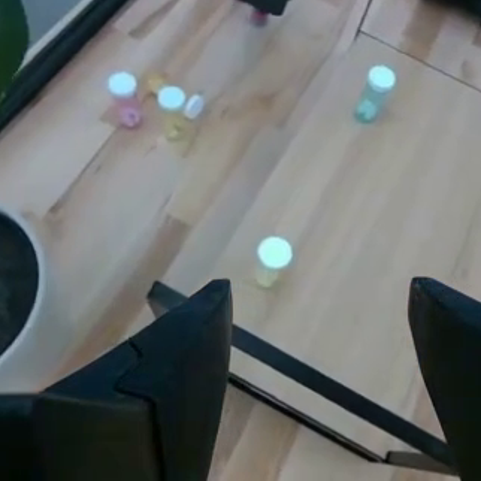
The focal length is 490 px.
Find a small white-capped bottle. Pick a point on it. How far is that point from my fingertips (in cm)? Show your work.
Where the fingertips would meet: pixel (321, 301), depth ≈ 11.0 cm
Small white-capped bottle: pixel (380, 85), depth ≈ 45.5 cm
Ahead = object depth - fingertip depth = 45.5 - 11.0 = 34.5 cm
Right of the fingertips ≈ 8.7 cm
Down from the fingertips ≈ -14.2 cm
Total distance = sqrt(ahead^2 + right^2 + down^2) = sqrt(34.5^2 + 8.7^2 + (-14.2)^2) = 38.3 cm
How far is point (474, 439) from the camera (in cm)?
7.9
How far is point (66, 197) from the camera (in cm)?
47.8
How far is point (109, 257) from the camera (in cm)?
46.0
